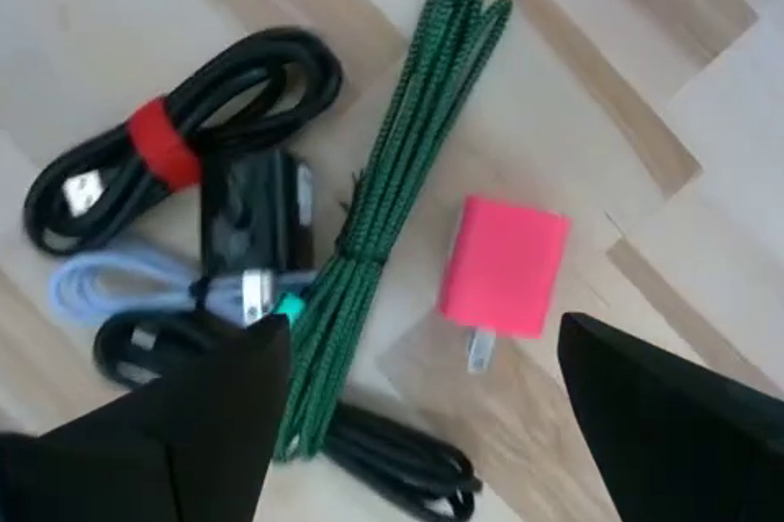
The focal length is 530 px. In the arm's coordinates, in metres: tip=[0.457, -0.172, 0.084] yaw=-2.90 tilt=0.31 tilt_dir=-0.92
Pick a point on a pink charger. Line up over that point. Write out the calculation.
Pink charger: pixel (506, 267)
Spot straight below the gripper: (437, 294)
Error right in the image ~ 0.021 m
Error up in the image ~ 0.009 m
Image right, in the arm's axes = (cos(yaw), sin(yaw)) = (cos(-2.90), sin(-2.90)) = (-0.971, -0.239)
Image up, in the arm's axes = (-sin(yaw), cos(yaw)) = (0.239, -0.971)
Move = error right * image right + error up * image up = 0.021 * (-0.971, -0.239) + 0.009 * (0.239, -0.971) = (-0.018, -0.014) m
Goal = tip + move = (0.457, -0.172) + (-0.018, -0.014) = (0.439, -0.186) m
Length of the move = sqrt((-0.018)**2 + (-0.014)**2) = 0.023 m
Lined up to begin with (within 0.02 m)? 0.023 >= 0.02, so no
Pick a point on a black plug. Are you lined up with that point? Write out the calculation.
Black plug: pixel (247, 215)
Spot straight below the gripper: (437, 294)
Error right in the image ~ -0.059 m
Error up in the image ~ 0.025 m
Image right, in the arm's axes = (cos(yaw), sin(yaw)) = (cos(-2.90), sin(-2.90)) = (-0.971, -0.239)
Image up, in the arm's axes = (-sin(yaw), cos(yaw)) = (0.239, -0.971)
Move = error right * image right + error up * image up = -0.059 * (-0.971, -0.239) + 0.025 * (0.239, -0.971) = (0.063, -0.010) m
Goal = tip + move = (0.457, -0.172) + (0.063, -0.010) = (0.520, -0.182) m
Length of the move = sqrt(0.063**2 + (-0.010)**2) = 0.064 m
Lined up (within 0.02 m)? 0.064 >= 0.02, so no
